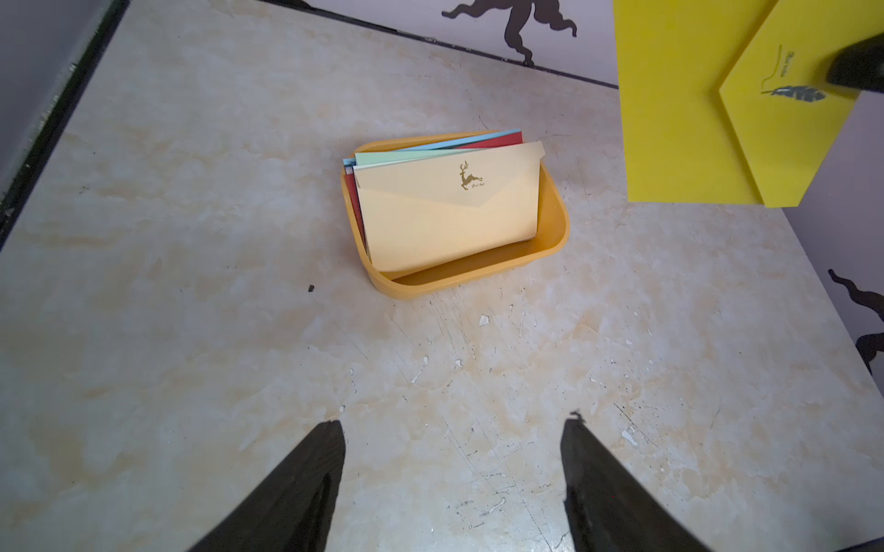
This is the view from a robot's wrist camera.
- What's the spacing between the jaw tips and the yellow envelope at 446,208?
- 25.0 centimeters.
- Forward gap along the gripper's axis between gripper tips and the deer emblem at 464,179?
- 26.6 centimeters.
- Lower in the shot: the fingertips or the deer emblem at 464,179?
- The fingertips.
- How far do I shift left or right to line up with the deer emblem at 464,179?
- Right 2.1 centimeters.
